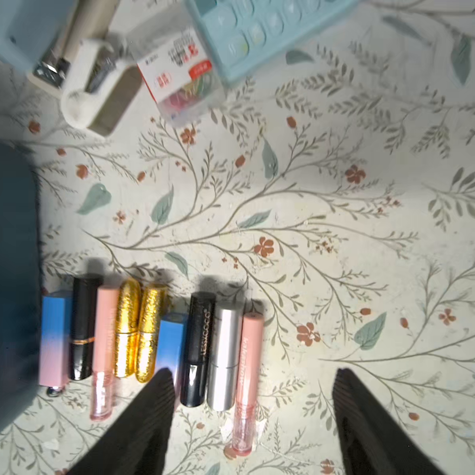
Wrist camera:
- After flipping this image so left swaps with right, is the pink gloss tube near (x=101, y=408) on the right or left?
= right
- Which side edge of the image is the silver lipstick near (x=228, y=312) not nearer to than the pink gloss tube, right or left?
= left
